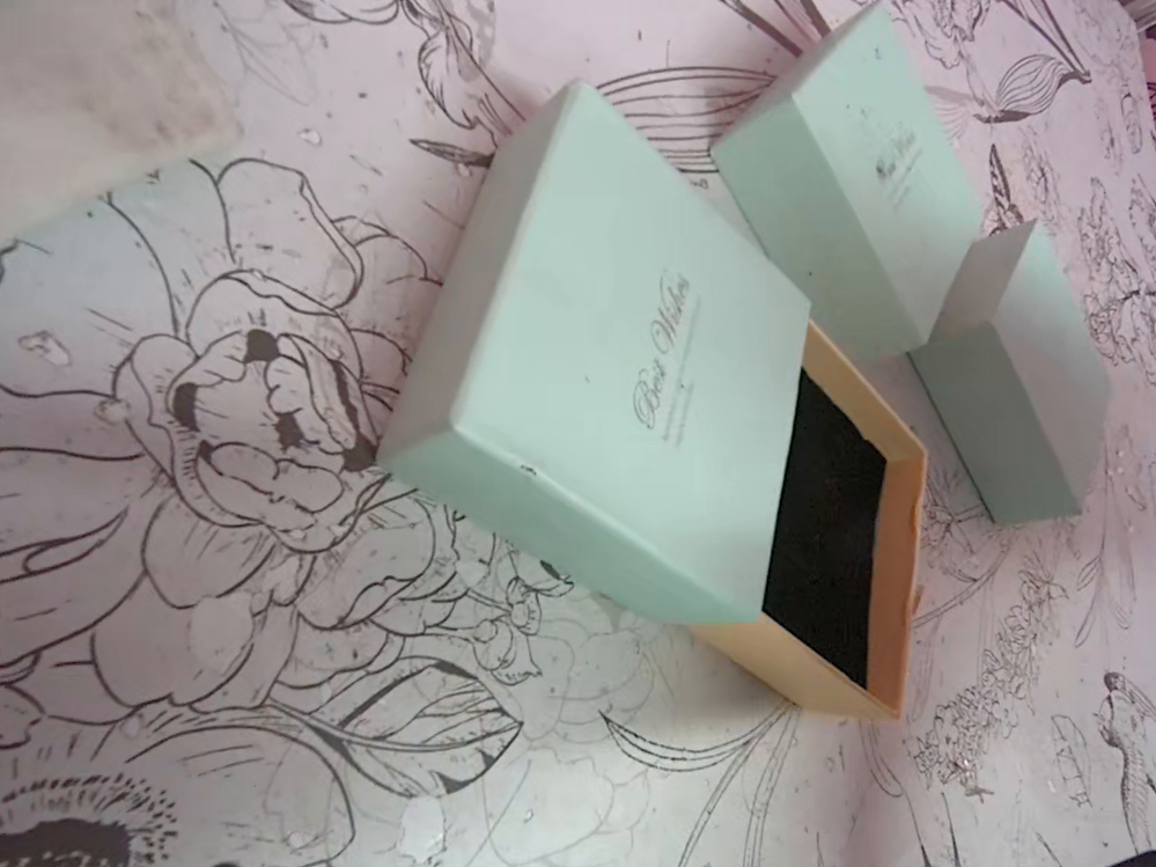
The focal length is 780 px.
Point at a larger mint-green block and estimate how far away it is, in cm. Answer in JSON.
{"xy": [840, 163], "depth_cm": 25.2}
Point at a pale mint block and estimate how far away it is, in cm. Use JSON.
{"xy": [1009, 366], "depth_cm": 30.8}
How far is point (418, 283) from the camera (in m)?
0.187
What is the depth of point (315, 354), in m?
0.168
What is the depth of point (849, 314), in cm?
27.5
